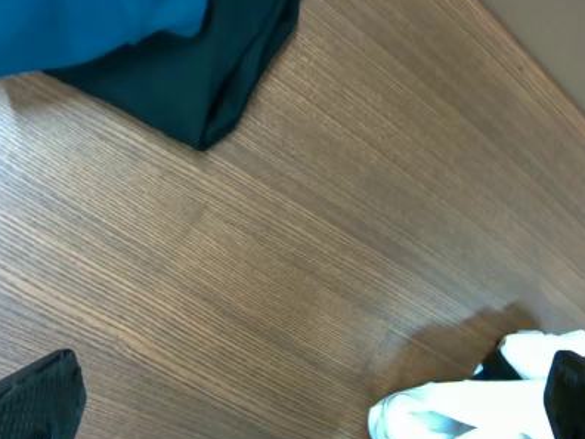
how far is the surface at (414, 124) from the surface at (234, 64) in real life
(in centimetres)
16.2 cm.
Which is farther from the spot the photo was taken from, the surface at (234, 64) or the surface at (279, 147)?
The surface at (279, 147).
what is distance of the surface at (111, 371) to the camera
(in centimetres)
28.6 cm.
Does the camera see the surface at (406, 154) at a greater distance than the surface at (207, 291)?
Yes.
